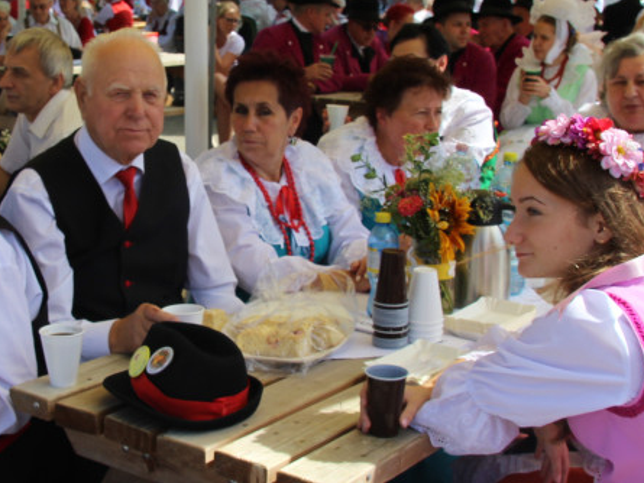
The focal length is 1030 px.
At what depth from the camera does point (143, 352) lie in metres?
2.17

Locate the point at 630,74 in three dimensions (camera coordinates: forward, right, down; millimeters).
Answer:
(4719, 1352, -744)

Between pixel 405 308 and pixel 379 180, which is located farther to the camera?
pixel 379 180

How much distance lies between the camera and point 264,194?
3664 millimetres

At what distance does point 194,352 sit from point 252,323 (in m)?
0.54

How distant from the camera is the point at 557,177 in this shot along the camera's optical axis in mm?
2284

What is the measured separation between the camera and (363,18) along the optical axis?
8.24 meters

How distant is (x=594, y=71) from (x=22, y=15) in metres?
6.03

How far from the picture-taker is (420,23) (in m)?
6.13

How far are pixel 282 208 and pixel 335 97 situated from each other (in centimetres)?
414

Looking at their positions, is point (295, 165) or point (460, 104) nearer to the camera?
point (295, 165)

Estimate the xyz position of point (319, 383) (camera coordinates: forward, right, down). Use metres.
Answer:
(2.47, -0.01, 0.34)

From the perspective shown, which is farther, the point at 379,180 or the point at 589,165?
the point at 379,180

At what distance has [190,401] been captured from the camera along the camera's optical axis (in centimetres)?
210

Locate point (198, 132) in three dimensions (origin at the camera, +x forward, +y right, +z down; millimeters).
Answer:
(3992, -483, -429)

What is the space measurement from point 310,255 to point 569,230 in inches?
61.9

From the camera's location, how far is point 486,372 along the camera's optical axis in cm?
220

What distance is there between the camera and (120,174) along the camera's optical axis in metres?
3.01

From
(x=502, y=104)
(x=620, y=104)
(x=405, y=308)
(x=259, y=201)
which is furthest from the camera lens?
(x=502, y=104)

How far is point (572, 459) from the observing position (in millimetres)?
2751

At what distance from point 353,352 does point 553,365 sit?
2.28 ft

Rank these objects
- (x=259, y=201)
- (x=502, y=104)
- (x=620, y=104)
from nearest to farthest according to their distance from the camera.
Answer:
1. (x=259, y=201)
2. (x=620, y=104)
3. (x=502, y=104)

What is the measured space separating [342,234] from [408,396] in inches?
63.3
